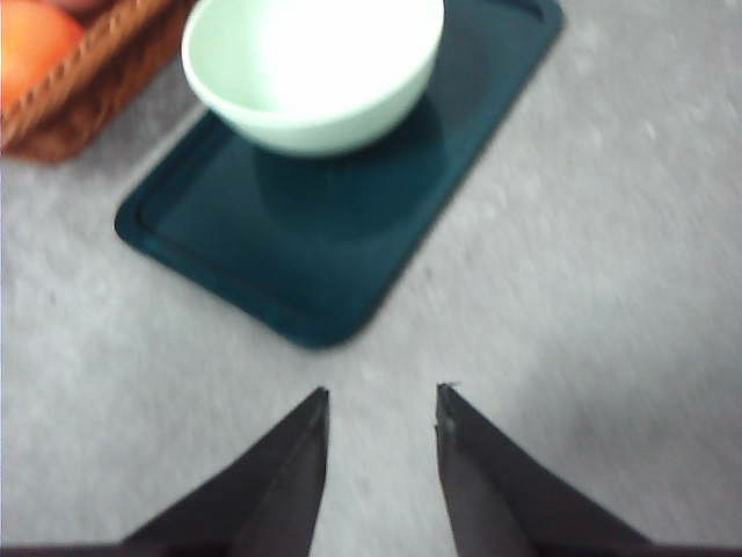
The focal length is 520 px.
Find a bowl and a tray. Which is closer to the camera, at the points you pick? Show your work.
Bowl: at (313, 78), depth ≈ 31.5 cm
Tray: at (297, 240), depth ≈ 27.9 cm
Compare the depths: 27.9 < 31.5
Answer: tray
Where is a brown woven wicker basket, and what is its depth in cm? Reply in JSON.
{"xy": [128, 45], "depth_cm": 31.3}
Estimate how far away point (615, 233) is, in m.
0.26
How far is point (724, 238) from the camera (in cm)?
25.3
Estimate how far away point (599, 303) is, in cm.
24.8
